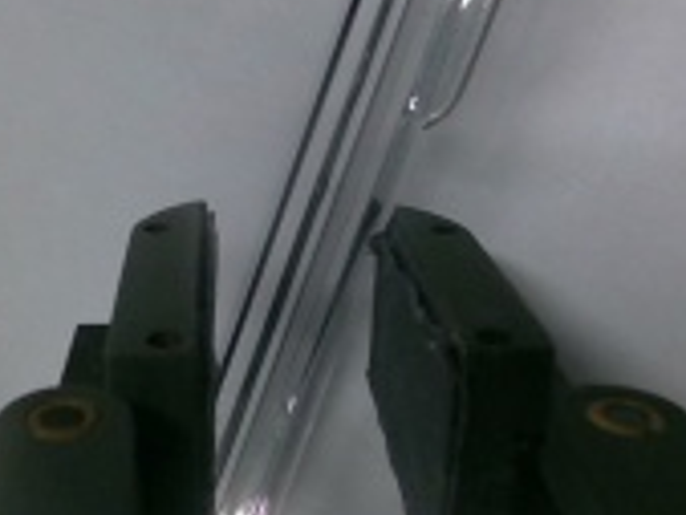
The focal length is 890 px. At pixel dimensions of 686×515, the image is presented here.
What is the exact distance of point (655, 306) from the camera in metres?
0.098

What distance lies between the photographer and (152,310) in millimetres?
79

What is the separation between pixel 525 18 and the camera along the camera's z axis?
0.105 meters

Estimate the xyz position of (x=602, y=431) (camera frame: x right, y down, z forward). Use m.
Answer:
(0.019, 0.013, 0.071)

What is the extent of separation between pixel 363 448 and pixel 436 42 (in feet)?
0.166

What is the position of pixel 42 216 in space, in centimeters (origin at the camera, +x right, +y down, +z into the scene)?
(-4.8, -0.6, 13.6)

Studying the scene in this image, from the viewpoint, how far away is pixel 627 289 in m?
0.100

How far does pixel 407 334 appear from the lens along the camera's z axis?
82 mm

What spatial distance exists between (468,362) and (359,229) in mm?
45

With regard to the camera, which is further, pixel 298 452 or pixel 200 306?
pixel 298 452

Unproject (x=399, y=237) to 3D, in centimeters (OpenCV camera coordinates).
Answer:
(0.6, -0.2, 9.7)

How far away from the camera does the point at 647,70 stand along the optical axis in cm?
10.0

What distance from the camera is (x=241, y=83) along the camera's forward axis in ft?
0.399

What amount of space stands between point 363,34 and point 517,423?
60mm

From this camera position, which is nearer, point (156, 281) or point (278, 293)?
point (156, 281)

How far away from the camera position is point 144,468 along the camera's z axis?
0.075m

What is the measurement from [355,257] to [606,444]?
0.162 ft

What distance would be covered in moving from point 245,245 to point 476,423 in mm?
54

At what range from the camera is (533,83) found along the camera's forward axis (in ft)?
0.343

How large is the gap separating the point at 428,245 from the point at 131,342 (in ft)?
0.110

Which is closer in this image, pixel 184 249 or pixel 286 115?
pixel 184 249
